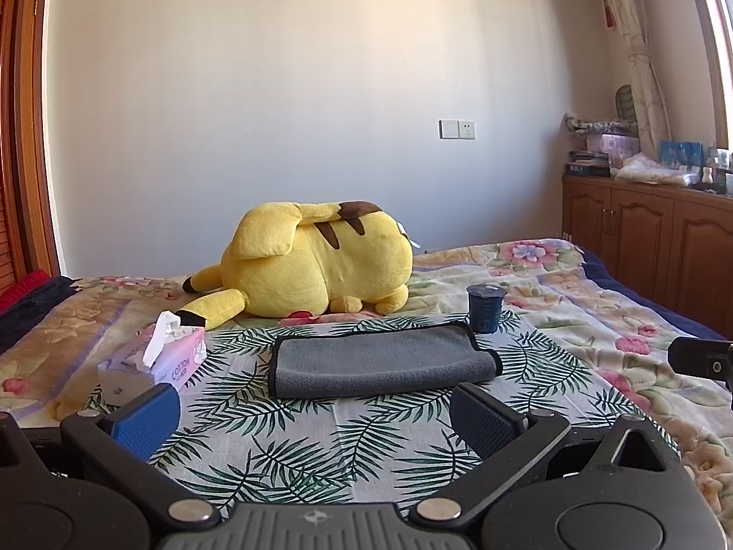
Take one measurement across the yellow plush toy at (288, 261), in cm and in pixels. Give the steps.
Real size ≈ 45.0 cm
Edges: (204, 268), (411, 251)
Size in the image = √((411 - 204)² + (268 - 251)²) = 208 px
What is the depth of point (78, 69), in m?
1.51
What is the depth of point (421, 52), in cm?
159.5
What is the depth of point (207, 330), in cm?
70.9
